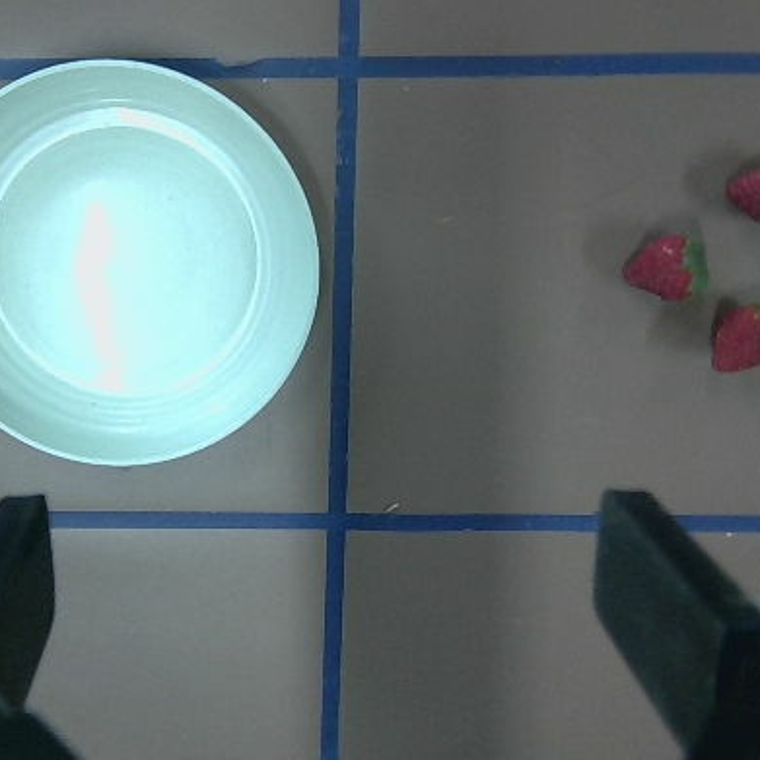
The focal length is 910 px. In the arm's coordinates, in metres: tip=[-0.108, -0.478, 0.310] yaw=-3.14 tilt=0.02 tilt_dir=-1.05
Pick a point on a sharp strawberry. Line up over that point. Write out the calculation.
Sharp strawberry: pixel (749, 337)
Where the gripper would land: (299, 259)
Error right in the image ≈ 0.214 m
Error up in the image ≈ -0.038 m
Image right, in the arm's axes = (cos(yaw), sin(yaw)) = (cos(-3.14), sin(-3.14)) = (-1.000, -0.002)
Image up, in the arm's axes = (-sin(yaw), cos(yaw)) = (0.002, -1.000)
Move = error right × image right + error up × image up = 0.214 × (-1.000, -0.002) + (-0.038) × (0.002, -1.000) = (-0.214, 0.038) m
Target = tip + move = (-0.108, -0.478) + (-0.214, 0.038) = (-0.322, -0.440) m
Length of the move = √((-0.214)² + 0.038²) = 0.217 m
Lined up before moving (within 0.02 m)? 0.217 ≥ 0.02, so no
